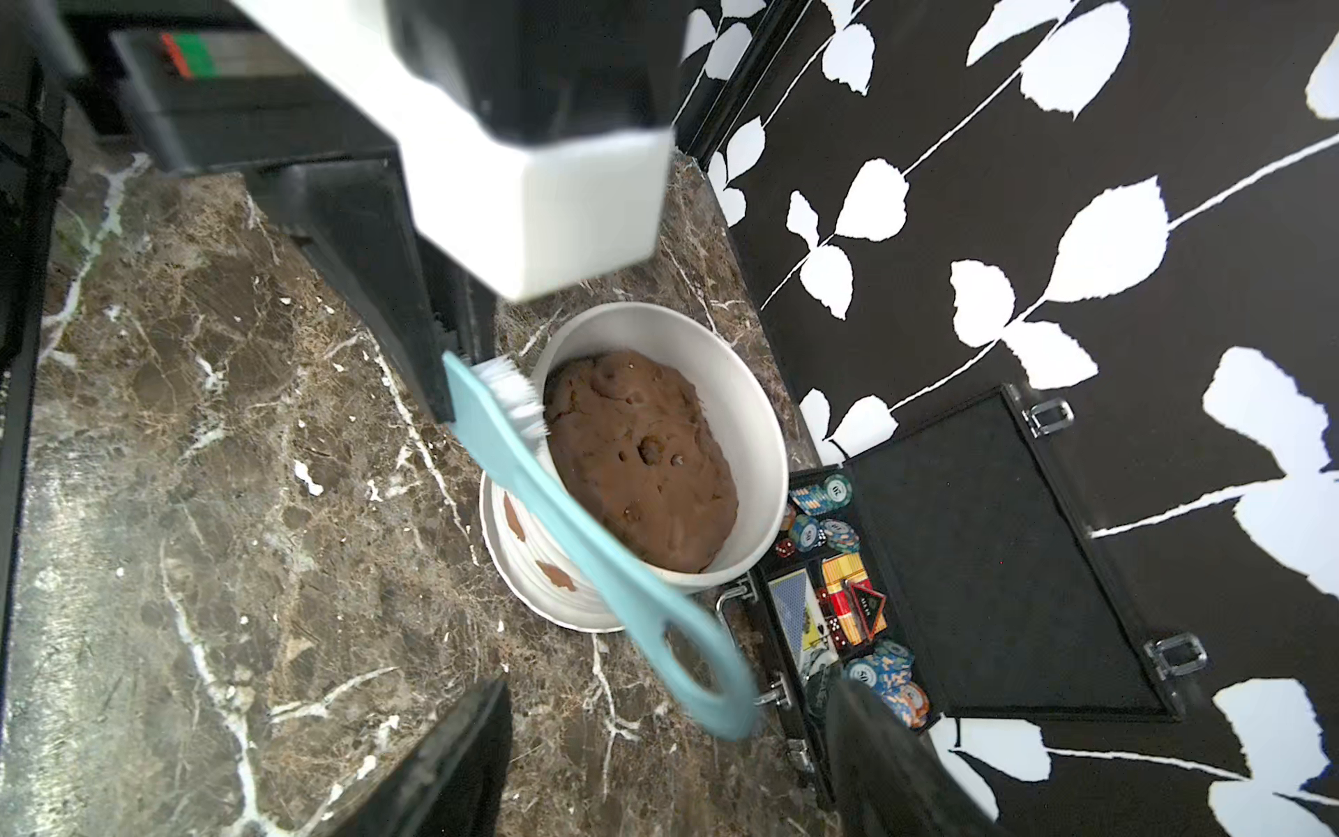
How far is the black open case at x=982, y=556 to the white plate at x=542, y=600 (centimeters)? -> 44.9cm
